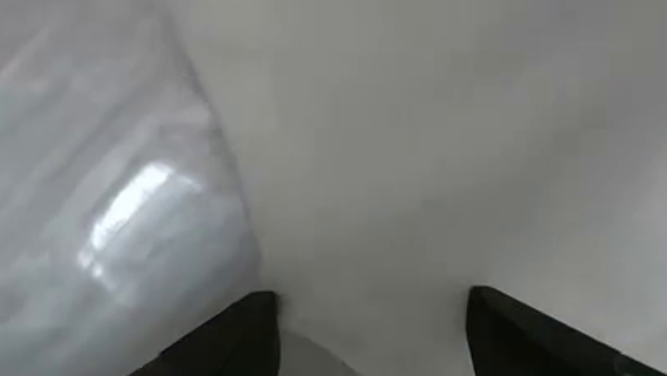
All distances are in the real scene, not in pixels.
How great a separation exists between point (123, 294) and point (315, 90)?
53mm

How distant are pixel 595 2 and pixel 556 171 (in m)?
0.038

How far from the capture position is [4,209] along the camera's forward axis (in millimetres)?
91

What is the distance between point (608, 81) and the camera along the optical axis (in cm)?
12.2

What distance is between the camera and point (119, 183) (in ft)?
0.313

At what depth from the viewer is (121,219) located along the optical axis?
0.095 meters

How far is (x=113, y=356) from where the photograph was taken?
3.66 inches

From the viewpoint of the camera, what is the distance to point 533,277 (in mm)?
116

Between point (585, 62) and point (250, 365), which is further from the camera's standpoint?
point (585, 62)

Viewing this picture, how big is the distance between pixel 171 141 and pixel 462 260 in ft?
0.208

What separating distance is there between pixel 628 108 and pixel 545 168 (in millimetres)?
25

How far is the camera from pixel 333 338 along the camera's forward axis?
0.106 m

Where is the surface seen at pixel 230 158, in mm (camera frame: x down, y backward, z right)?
(-6, -104, -20)

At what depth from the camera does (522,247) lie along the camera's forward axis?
4.57 inches

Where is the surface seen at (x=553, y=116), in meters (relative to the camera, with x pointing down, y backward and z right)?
(-0.015, -0.118, 0.048)

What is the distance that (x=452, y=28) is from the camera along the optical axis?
0.113 metres

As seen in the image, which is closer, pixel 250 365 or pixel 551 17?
pixel 250 365

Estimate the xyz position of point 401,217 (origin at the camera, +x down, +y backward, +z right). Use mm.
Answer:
(6, -110, 14)

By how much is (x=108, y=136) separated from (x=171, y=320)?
0.116 ft

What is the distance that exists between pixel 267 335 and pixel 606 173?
0.083 metres
